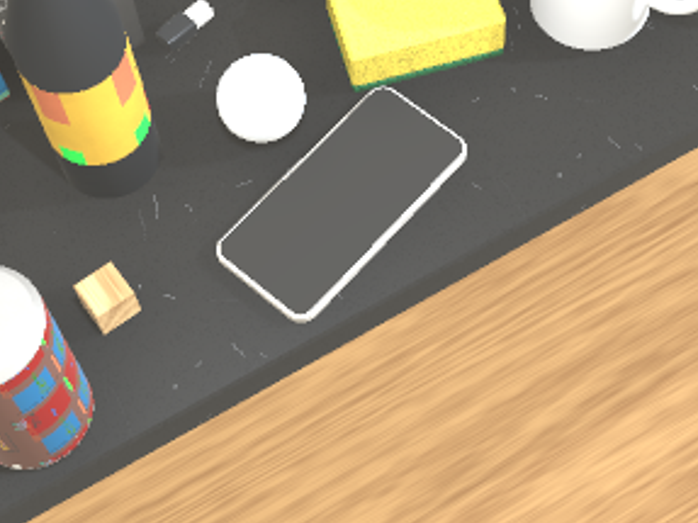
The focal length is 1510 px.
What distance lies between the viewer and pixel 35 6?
0.738m

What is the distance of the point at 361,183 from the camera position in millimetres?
875

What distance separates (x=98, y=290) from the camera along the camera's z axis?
0.836 m

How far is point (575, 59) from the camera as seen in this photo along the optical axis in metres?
0.914

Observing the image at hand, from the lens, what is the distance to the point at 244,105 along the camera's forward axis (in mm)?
860

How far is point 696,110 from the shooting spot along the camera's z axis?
0.894 metres

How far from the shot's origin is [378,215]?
86.5 cm

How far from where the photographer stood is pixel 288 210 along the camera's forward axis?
870 millimetres
